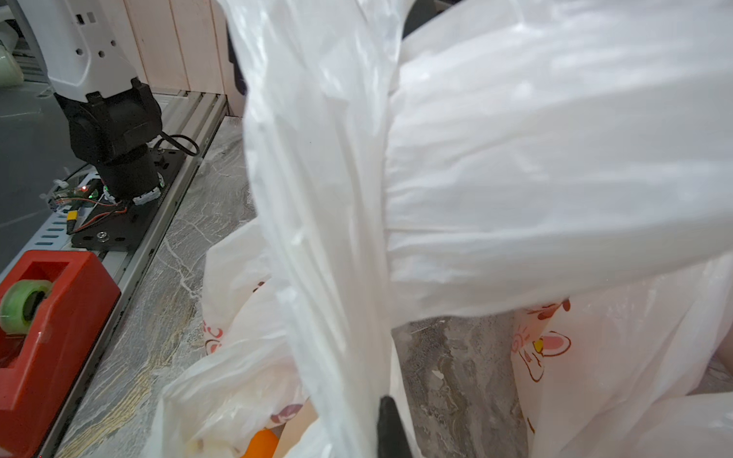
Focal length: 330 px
**Question:** Which of the spot at pixel (320, 37) or the spot at pixel (698, 426) is the shorter distance from the camera?
Options: the spot at pixel (698, 426) | the spot at pixel (320, 37)
**Answer:** the spot at pixel (320, 37)

**Question:** Need to know the nearer one: the spot at pixel (521, 438) or the spot at pixel (667, 301).
Options: the spot at pixel (667, 301) | the spot at pixel (521, 438)
**Answer:** the spot at pixel (667, 301)

**Question:** What's the spatial distance between the spot at pixel (662, 375) and the spot at pixel (667, 301)?
Options: 22 millimeters | 98 millimeters | 47 millimeters
**Answer:** 47 millimeters

**Question:** I need to know if the spot at pixel (561, 2) is closer than 40 millimeters to the camera.
Options: Yes | No
**Answer:** No

**Question:** In terms of distance to the camera, which is greater: the spot at pixel (662, 375) or the spot at pixel (108, 289)?
Options: the spot at pixel (662, 375) | the spot at pixel (108, 289)
**Answer:** the spot at pixel (108, 289)

**Question:** What's the spatial distance between the spot at pixel (108, 289) and the spot at pixel (521, 438)?
Options: 229 millimeters | 440 millimeters
**Answer:** 440 millimeters

**Question:** How far is the spot at pixel (320, 37) located from the spot at pixel (561, 2)?
Options: 26 millimeters | 43 millimeters
**Answer:** 43 millimeters

